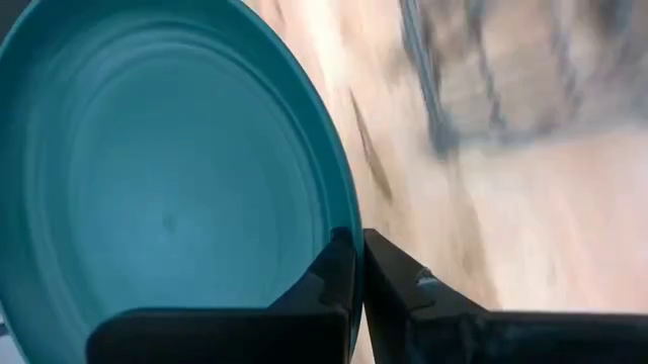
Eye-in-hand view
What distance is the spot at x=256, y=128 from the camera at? Estimated at 126 millimeters.
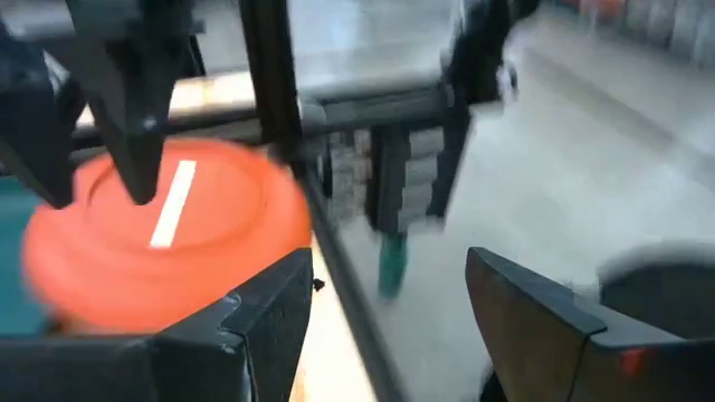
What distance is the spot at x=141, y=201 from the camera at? Estimated at 158 millimeters.
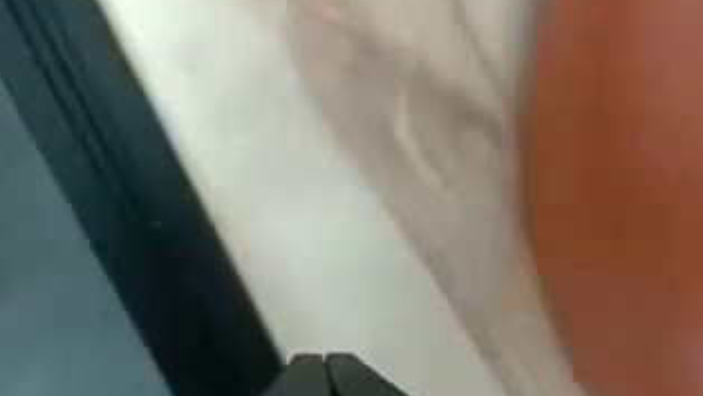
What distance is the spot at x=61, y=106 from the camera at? Estimated at 121 millimeters.
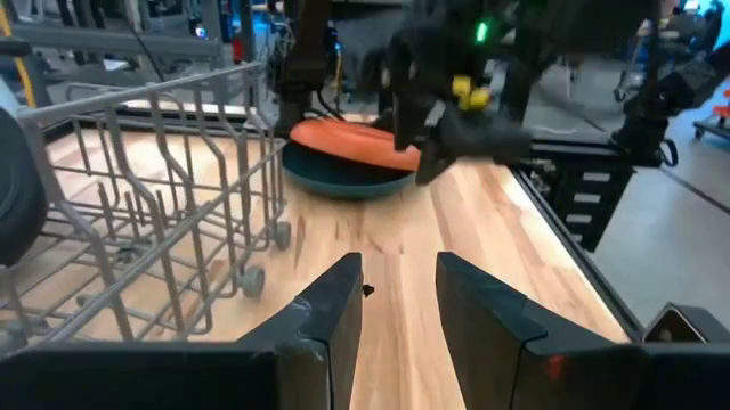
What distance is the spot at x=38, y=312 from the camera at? Estimated at 287 millimeters.
